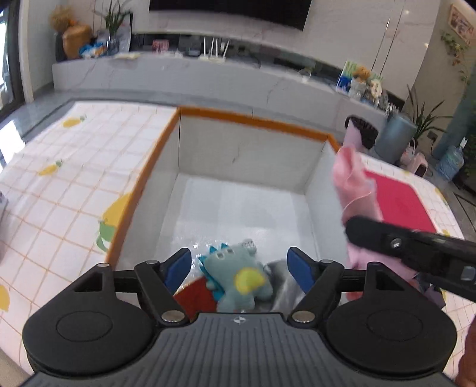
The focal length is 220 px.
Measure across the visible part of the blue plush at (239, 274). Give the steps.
Actual size ≈ 5.9 cm
Endpoints: (207, 288), (262, 265)
Apparent size = √((262 − 207)² + (288 − 265)²) = 60 px
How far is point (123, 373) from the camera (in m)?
0.032
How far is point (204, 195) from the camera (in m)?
0.312
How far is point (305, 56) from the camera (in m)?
1.442
